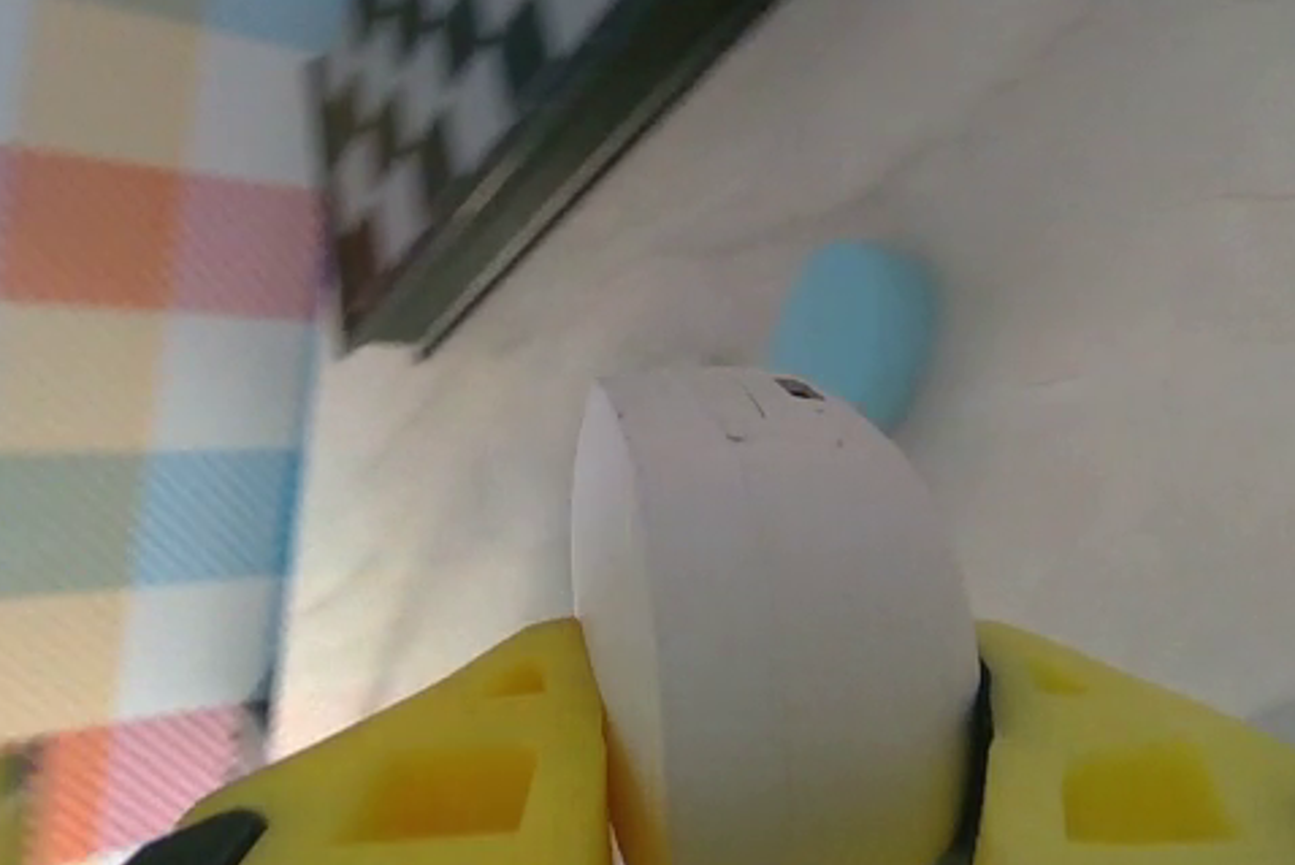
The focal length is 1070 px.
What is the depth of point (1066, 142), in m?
0.271
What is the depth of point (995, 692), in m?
0.078
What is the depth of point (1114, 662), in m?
0.249
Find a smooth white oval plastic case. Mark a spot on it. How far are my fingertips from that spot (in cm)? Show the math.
Where the fingertips would meet: pixel (784, 692), depth: about 9.3 cm
Smooth white oval plastic case: pixel (768, 681), depth: about 7.2 cm
Forward = object depth - fingertip depth = 7.2 - 9.3 = -2.1 cm
Right of the fingertips: about -0.1 cm
Down from the fingertips: about -0.8 cm
Distance = sqrt(forward^2 + right^2 + down^2) = sqrt((-2.1)^2 + (-0.1)^2 + (-0.8)^2) = 2.2 cm
